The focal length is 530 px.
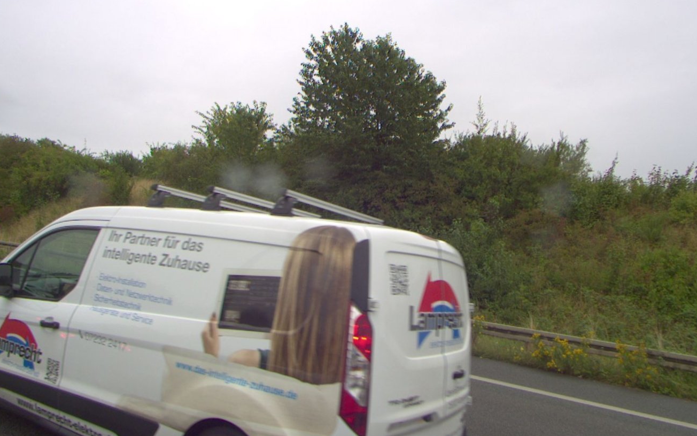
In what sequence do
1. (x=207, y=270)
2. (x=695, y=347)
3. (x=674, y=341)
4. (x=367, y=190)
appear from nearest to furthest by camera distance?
(x=207, y=270) → (x=695, y=347) → (x=674, y=341) → (x=367, y=190)

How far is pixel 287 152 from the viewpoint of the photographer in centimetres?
2559

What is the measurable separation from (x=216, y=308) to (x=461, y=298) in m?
1.33

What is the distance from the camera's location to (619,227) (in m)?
19.1

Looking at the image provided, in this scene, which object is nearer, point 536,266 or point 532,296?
point 532,296

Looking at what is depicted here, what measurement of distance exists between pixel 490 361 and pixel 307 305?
1.32 m

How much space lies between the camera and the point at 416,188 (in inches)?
851

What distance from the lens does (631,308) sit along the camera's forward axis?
14.4m

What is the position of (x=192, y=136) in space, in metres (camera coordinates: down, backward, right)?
(-5.37, -37.73, -10.92)

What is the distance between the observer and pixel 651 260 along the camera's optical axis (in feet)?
52.1

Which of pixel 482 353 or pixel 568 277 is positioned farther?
pixel 568 277

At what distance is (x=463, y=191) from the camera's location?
22.0 m

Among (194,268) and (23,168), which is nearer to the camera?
(194,268)

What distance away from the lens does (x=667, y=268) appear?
49.8 feet

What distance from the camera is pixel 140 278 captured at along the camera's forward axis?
10.6 feet

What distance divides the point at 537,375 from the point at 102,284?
29.0 feet

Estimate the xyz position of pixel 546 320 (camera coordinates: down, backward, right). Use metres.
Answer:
(2.73, -14.39, 5.49)

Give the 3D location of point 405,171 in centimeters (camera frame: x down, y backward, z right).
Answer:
(-183, -2256, 243)

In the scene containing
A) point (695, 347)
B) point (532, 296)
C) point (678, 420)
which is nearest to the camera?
point (678, 420)

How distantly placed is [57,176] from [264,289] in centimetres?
4010

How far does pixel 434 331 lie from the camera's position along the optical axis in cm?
252

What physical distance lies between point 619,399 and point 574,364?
219cm

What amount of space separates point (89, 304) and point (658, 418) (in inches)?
302
